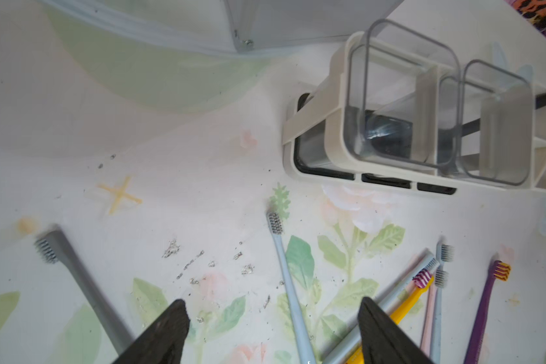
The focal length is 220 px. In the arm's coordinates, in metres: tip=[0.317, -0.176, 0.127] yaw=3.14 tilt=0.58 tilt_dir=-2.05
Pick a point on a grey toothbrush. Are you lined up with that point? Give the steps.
Grey toothbrush: at (52, 244)
Going straight down, the gripper lands at: (239, 251)
Gap right in the picture ≈ -0.142 m
Gap up in the picture ≈ 0.015 m
Picture right, in the arm's axes = (cos(yaw), sin(yaw)) = (cos(3.14), sin(3.14)) = (-1.000, 0.002)
Picture up, in the arm's axes = (-sin(yaw), cos(yaw)) = (-0.002, -1.000)
Move = gap right × picture right + gap up × picture up = -0.142 × (-1.000, 0.002) + 0.015 × (-0.002, -1.000) = (0.142, -0.015) m
Target = tip + move = (0.317, -0.176) + (0.142, -0.015) = (0.459, -0.191) m
Distance to move = √(0.142² + (-0.015)²) = 0.143 m
Lined up (within 0.02 m)? 0.143 ≥ 0.02, so no
